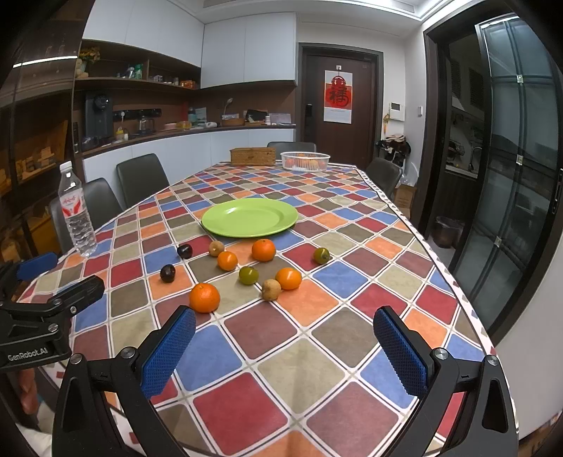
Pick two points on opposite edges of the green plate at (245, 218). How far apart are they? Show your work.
Real span ≈ 20.9 cm
Edge pixels: (202, 217), (297, 217)
Span in pixels = 297 - 202 = 95 px
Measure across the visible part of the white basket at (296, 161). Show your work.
Real span ≈ 22.9 cm
Edge pixels: (281, 160), (328, 162)
Span in pixels = √((328 - 281)² + (162 - 160)²) = 47 px
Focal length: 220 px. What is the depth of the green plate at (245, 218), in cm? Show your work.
Distance from the camera = focal length × real span / span in pixels = 220 × 20.9 / 95 = 48.4 cm
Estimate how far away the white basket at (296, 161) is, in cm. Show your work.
Distance from the camera = focal length × real span / span in pixels = 220 × 22.9 / 47 = 107.2 cm
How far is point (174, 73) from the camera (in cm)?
161.6
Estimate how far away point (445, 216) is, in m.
1.728
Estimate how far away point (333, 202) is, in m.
0.603
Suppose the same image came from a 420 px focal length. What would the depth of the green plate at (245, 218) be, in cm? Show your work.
Distance from the camera = focal length × real span / span in pixels = 420 × 20.9 / 95 = 92.4 cm
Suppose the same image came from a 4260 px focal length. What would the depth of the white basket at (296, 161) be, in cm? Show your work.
Distance from the camera = focal length × real span / span in pixels = 4260 × 22.9 / 47 = 2075.6 cm
